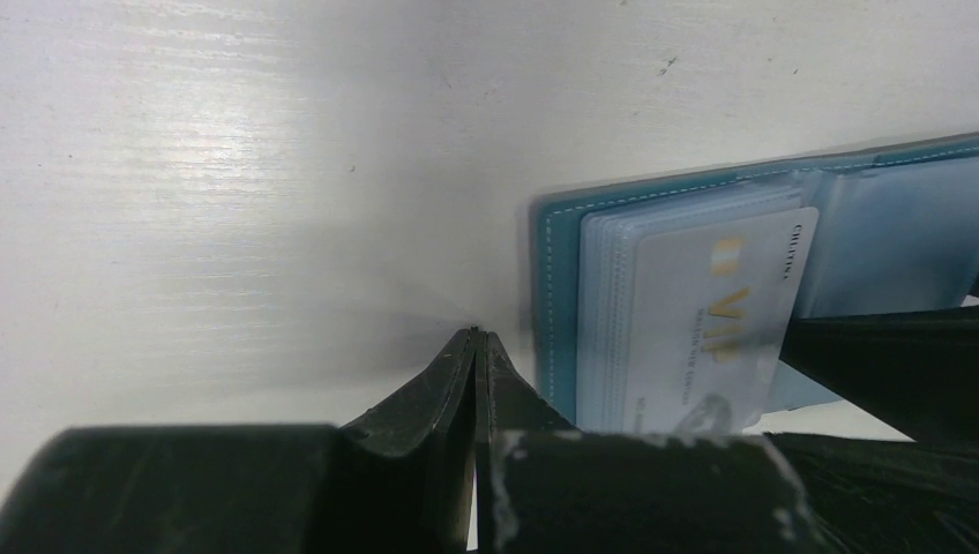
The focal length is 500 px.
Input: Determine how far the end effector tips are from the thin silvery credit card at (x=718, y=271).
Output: Close to 7.1 centimetres.
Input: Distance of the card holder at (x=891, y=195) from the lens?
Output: The camera is 14.3 centimetres from the card holder at (x=891, y=195).
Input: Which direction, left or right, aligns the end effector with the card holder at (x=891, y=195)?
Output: Easy: right.
